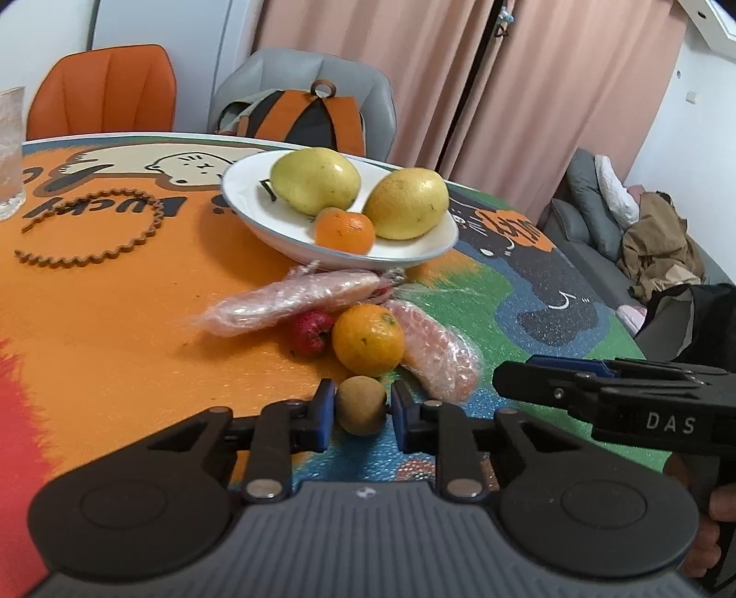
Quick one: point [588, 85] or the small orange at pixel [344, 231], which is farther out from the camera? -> Depth comparison of the small orange at pixel [344, 231] and point [588, 85]: the farther is point [588, 85].
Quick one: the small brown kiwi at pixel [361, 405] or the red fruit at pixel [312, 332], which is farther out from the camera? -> Depth comparison of the red fruit at pixel [312, 332] and the small brown kiwi at pixel [361, 405]: the farther is the red fruit.
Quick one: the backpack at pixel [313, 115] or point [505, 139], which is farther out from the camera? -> Depth comparison of point [505, 139] and the backpack at pixel [313, 115]: the farther is point [505, 139].
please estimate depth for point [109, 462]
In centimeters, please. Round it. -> The depth of point [109, 462] is 5 cm.
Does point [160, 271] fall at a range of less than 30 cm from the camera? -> yes
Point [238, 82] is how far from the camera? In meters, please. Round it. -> Along the camera's viewing axis, point [238, 82] is 0.68 m out.
